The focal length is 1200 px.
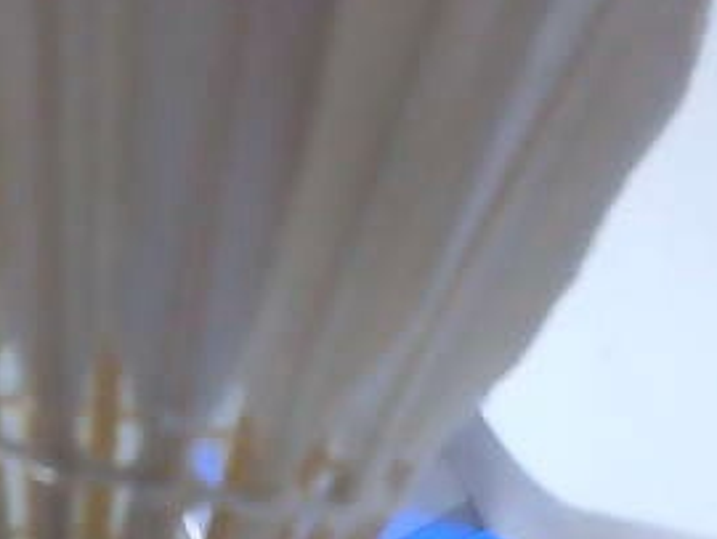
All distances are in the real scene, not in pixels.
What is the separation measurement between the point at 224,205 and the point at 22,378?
1.7 cm

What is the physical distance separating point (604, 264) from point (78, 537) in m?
0.287

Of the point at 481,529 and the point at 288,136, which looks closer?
the point at 288,136

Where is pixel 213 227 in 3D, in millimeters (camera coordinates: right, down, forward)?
(-8, -2, 67)

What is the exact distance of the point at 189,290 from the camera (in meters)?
0.068

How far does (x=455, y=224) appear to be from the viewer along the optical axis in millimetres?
71

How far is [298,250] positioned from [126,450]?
0.016m

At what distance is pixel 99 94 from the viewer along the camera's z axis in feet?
0.211

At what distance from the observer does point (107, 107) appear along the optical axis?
2.54 inches

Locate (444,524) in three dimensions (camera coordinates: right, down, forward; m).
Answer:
(0.053, 0.156, 0.740)

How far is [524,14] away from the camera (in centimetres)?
6.8

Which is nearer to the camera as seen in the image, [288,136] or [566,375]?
[288,136]

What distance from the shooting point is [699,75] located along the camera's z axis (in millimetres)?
270

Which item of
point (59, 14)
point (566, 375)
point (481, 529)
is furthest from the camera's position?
point (481, 529)

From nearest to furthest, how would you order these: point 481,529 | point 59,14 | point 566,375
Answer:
point 59,14 < point 566,375 < point 481,529

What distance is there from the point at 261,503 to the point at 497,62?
0.029 meters

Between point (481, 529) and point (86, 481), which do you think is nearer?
point (86, 481)

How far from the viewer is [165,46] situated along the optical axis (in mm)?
64

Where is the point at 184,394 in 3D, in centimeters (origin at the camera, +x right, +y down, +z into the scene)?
(-1.0, 0.7, 7.0)

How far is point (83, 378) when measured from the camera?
0.070m

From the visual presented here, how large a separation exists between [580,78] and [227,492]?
32 mm

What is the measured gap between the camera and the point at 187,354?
6.9 centimetres
